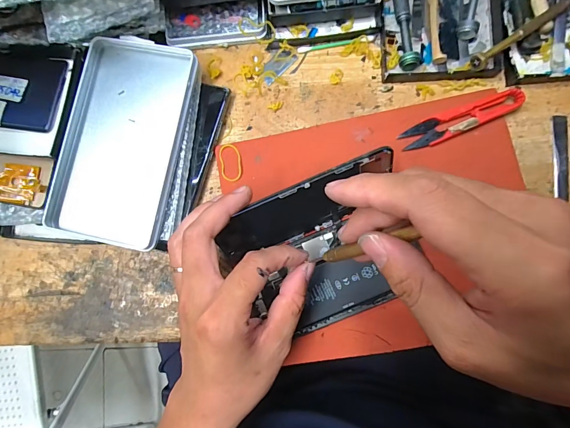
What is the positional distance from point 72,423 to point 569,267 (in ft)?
3.884

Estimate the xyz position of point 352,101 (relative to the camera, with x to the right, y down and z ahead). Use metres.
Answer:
(0.062, -0.105, 0.323)

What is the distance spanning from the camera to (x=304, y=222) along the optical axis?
0.992ft

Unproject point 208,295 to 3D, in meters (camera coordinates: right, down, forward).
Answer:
(-0.051, 0.053, 0.216)

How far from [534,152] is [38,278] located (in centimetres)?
47.0

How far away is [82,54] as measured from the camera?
0.290 meters

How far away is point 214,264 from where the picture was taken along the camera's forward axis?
0.223 m

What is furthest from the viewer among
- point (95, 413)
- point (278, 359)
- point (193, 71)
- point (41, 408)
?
point (95, 413)

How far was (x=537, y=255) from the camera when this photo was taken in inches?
4.81

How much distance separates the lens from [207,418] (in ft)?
0.730

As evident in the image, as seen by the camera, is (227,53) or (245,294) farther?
(227,53)

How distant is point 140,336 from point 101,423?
90.5cm

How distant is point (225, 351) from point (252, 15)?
0.296 m

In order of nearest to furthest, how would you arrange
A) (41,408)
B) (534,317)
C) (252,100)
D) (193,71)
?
1. (534,317)
2. (193,71)
3. (252,100)
4. (41,408)

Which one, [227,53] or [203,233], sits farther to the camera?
[227,53]

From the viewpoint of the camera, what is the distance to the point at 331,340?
0.959ft

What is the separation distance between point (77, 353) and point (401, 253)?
45.07 inches

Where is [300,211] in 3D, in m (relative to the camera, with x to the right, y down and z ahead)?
(0.012, -0.002, 0.297)

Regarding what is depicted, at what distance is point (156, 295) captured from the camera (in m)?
0.309

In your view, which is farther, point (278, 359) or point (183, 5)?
point (183, 5)

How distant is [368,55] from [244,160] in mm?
153

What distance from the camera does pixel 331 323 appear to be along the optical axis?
0.956 ft

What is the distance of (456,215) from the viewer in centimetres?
13.0
